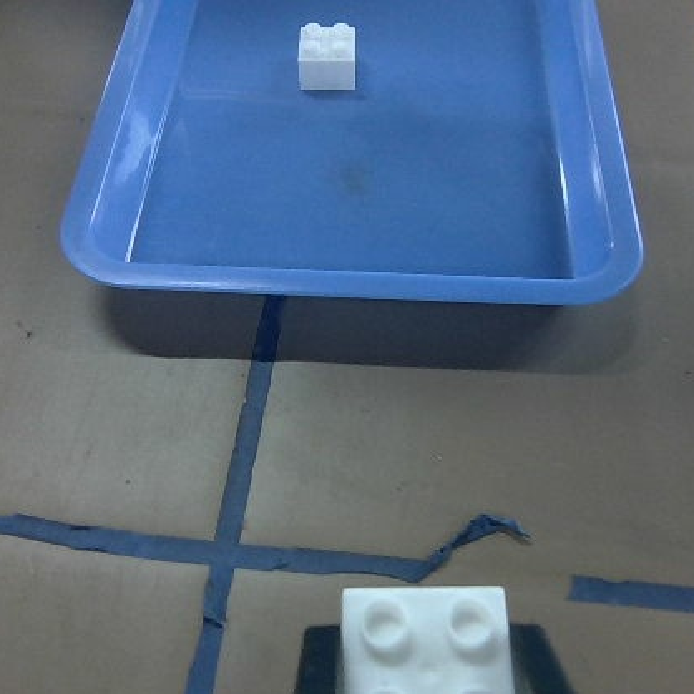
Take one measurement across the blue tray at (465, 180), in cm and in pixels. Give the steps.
Real size ≈ 26.8 cm
Edges: (85, 151), (623, 151)
Size in the image = 623 − 85 = 538 px
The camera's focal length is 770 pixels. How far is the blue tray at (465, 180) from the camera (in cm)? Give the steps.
Depth = focal length × real size ÷ size in the image = 770 × 26.8 ÷ 538 = 38.4 cm
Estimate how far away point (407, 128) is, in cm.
43.5
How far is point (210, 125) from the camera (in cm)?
43.4
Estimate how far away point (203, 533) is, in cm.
30.6
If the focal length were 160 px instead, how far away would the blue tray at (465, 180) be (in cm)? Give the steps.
Depth = focal length × real size ÷ size in the image = 160 × 26.8 ÷ 538 = 8.0 cm
